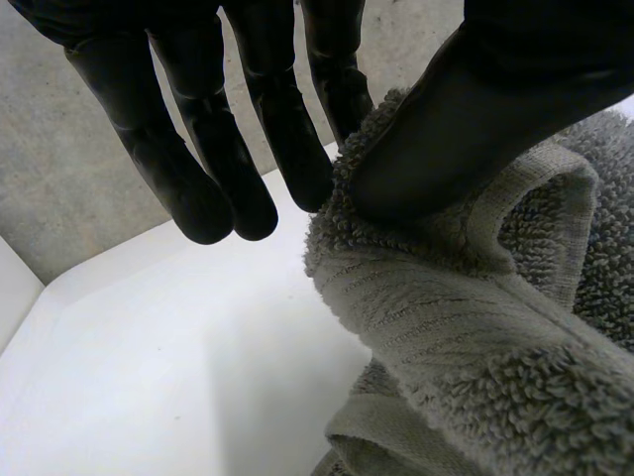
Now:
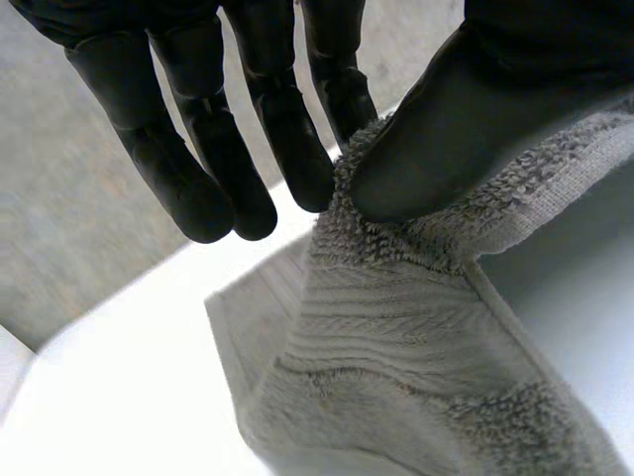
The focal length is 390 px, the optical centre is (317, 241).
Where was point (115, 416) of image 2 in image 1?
[125, 363]
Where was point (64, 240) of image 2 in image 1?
[89, 173]
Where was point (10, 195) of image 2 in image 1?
[39, 117]
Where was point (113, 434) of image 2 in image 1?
[122, 382]
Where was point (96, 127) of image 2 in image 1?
hidden
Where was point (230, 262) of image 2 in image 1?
hidden
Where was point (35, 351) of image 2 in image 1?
[45, 284]
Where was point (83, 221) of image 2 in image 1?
[110, 156]
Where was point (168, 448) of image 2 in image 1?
[183, 408]
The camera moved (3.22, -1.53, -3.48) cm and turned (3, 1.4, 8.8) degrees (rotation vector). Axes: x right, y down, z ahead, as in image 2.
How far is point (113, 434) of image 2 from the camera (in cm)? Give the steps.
Match in image 1: (122, 382)
Lens distortion: small
With the camera's turn undone = (122, 382) rotated by (-3, -1.4, -8.8) degrees = (132, 438)
Disparity in x = 132 − 113 = 19 px
Pixels from centre = 132 − 317 = -185 px
Depth = (focal length × move right − pixels from centre × move ahead) / disparity = (390 × 3.22 − (-185) × (-3.48)) / 19 = (1255.8 − 643.8) / 19 = 612 / 19 = 32.2 cm
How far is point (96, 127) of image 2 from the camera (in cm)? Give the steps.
Match in image 1: hidden, so can't triangulate
Estimated depth ≈ 58.2 cm
